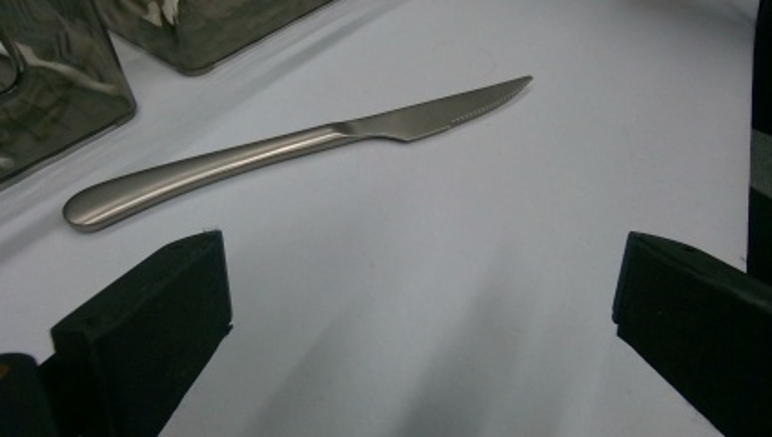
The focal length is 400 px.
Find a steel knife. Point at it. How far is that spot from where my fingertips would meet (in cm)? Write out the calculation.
Where the fingertips would meet: at (421, 241), depth ≈ 11.2 cm
Steel knife: at (272, 152), depth ≈ 17.1 cm
Forward = object depth − fingertip depth = 17.1 − 11.2 = 5.9 cm
Right of the fingertips ≈ -5.9 cm
Down from the fingertips ≈ -3.5 cm
Straight-line distance = √(forward² + right² + down²) = √(5.9² + (-5.9)² + (-3.5)²) = 9.0 cm
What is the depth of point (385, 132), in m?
0.188
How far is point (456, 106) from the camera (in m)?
0.207
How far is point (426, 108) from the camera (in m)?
0.203
